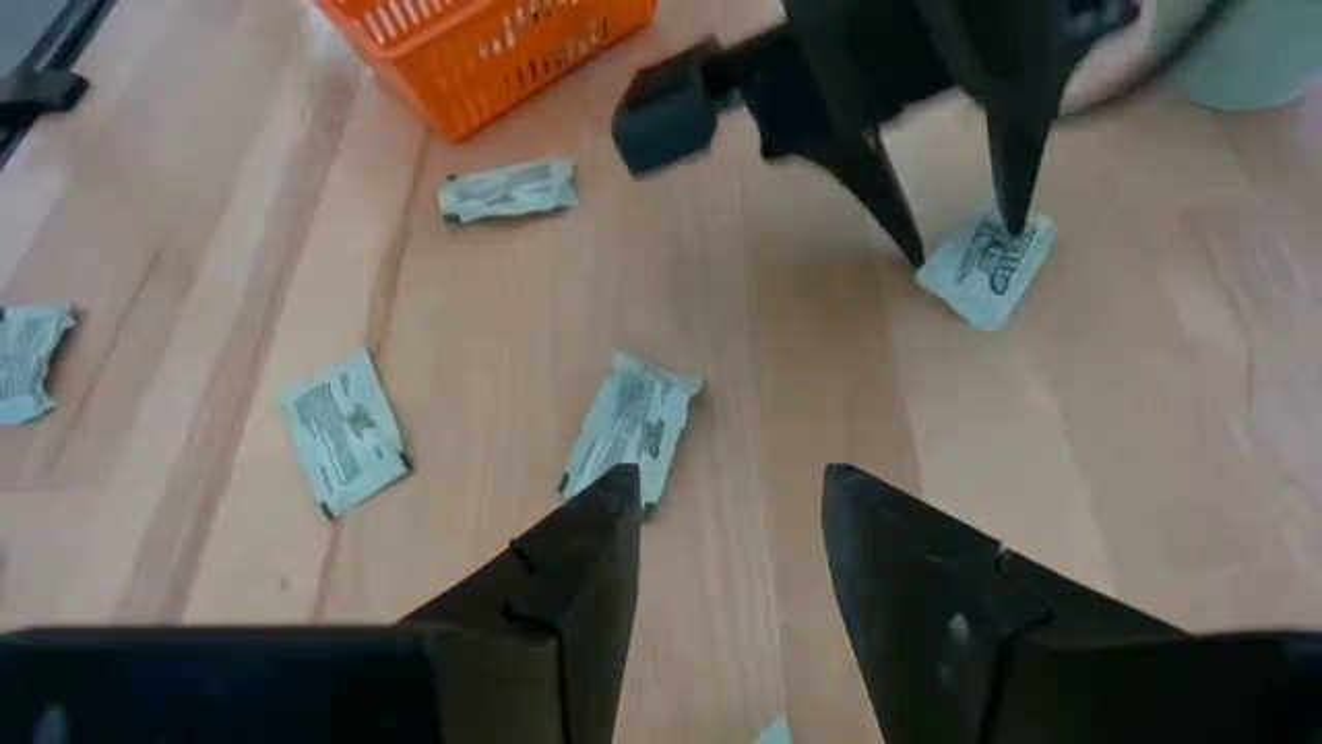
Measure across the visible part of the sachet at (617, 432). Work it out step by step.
Actual span: about 3.3 cm
Edge pixels: (585, 421), (675, 452)
Span in the image = sqrt((675 - 585)^2 + (452 - 421)^2) = 95 px
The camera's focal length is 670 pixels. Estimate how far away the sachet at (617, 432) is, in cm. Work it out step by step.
Depth = focal length * actual span / span in the image = 670 * 3.3 / 95 = 23.3 cm
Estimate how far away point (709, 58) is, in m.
0.206
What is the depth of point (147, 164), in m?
0.326
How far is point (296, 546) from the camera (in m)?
0.219
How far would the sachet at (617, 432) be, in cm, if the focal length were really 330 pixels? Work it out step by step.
Depth = focal length * actual span / span in the image = 330 * 3.3 / 95 = 11.5 cm
